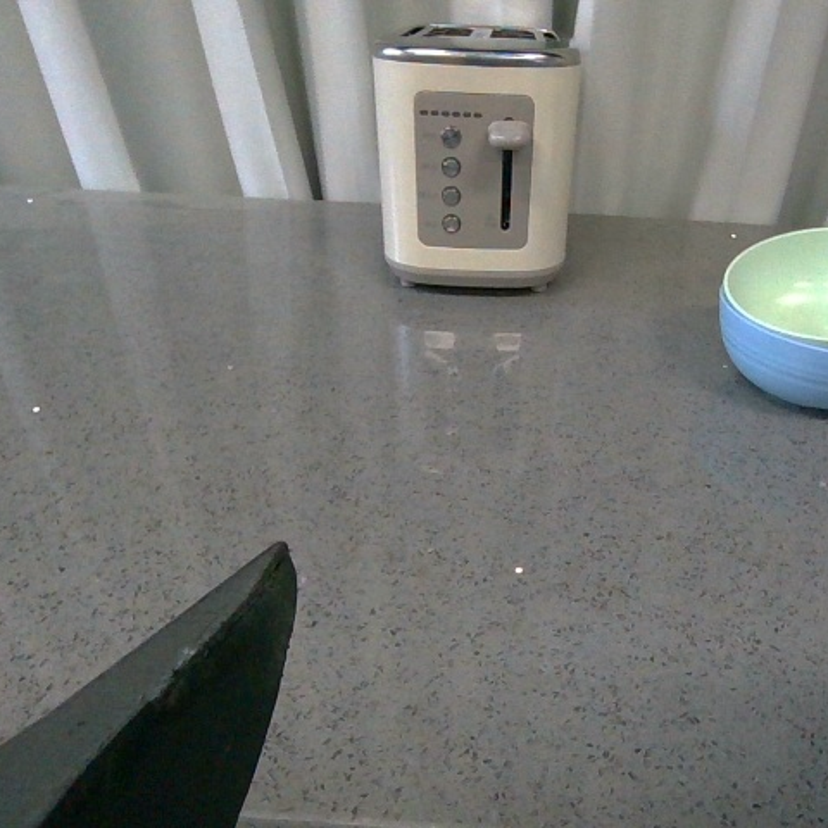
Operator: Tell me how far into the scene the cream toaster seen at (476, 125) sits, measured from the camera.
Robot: 48.0 centimeters
